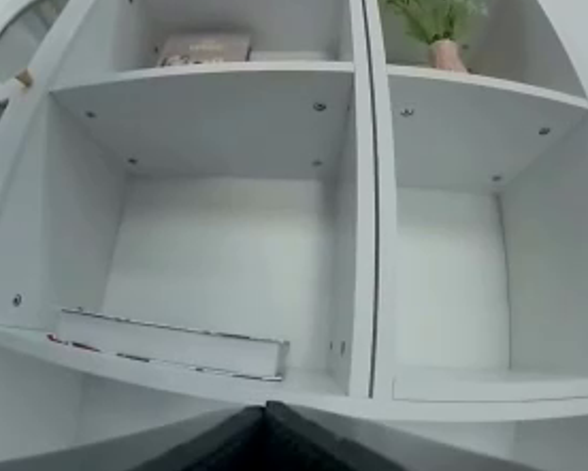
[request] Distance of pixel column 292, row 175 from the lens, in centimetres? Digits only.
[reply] 52.6
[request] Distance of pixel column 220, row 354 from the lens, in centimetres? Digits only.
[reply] 27.6
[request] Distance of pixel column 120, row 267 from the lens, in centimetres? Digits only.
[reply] 50.1
